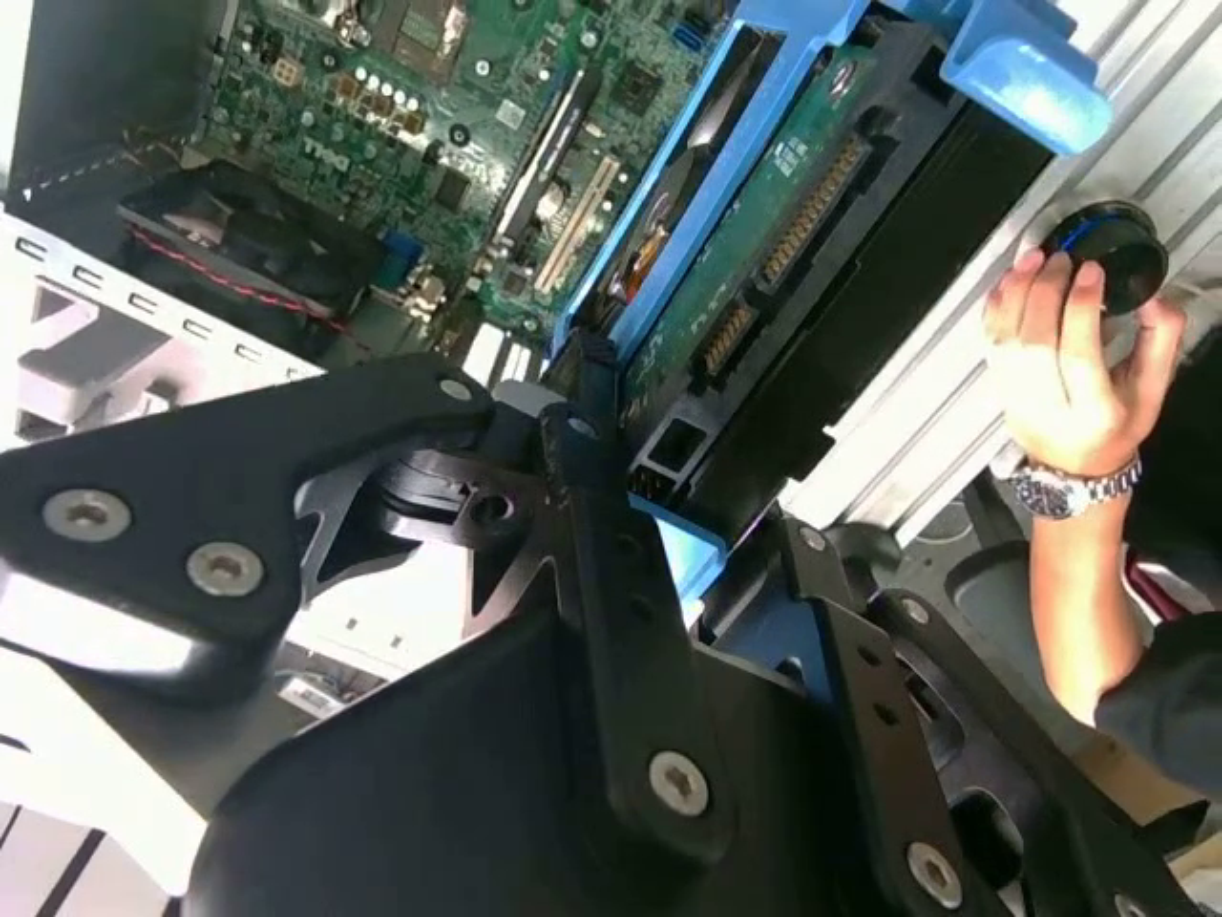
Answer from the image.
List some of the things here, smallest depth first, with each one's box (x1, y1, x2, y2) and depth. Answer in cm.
1. black cooling fan: [118, 160, 384, 357]; 33.0 cm
2. green motherboard: [197, 0, 718, 353]; 41.4 cm
3. silver wristwatch: [1012, 457, 1142, 520]; 50.7 cm

